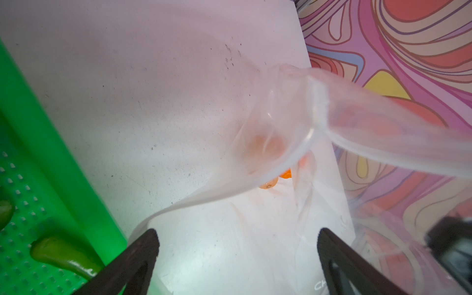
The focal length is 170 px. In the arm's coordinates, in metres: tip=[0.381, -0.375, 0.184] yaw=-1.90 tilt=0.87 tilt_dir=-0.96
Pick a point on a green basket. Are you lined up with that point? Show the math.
Green basket: at (50, 177)
Spot straight below the gripper: (166, 206)
Offset right in the picture ≈ -0.095 m
Offset up in the picture ≈ 0.034 m
Picture right, in the arm's axes = (cos(yaw), sin(yaw)) = (cos(-1.90), sin(-1.90)) = (-0.323, -0.946)
Picture up, in the arm's axes = (-sin(yaw), cos(yaw)) = (0.946, -0.323)
Move = offset right × picture right + offset up × picture up = -0.095 × (-0.323, -0.946) + 0.034 × (0.946, -0.323) = (0.063, 0.079) m
Target = tip + move = (0.381, -0.375) + (0.063, 0.079) = (0.444, -0.296) m
Length of the move = √(0.063² + 0.079²) = 0.101 m
Lined up (within 0.02 m)? 0.101 ≥ 0.02, so no
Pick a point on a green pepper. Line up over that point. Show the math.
Green pepper: at (54, 250)
Spot straight below the gripper: (166, 206)
Offset right in the picture ≈ -0.099 m
Offset up in the picture ≈ -0.028 m
Picture right, in the arm's axes = (cos(yaw), sin(yaw)) = (cos(-1.90), sin(-1.90)) = (-0.323, -0.946)
Picture up, in the arm's axes = (-sin(yaw), cos(yaw)) = (0.946, -0.323)
Move = offset right × picture right + offset up × picture up = -0.099 × (-0.323, -0.946) + (-0.028) × (0.946, -0.323) = (0.005, 0.103) m
Target = tip + move = (0.381, -0.375) + (0.005, 0.103) = (0.386, -0.272) m
Length of the move = √(0.005² + 0.103²) = 0.103 m
Lined up already (within 0.02 m)? 0.103 ≥ 0.02, so no
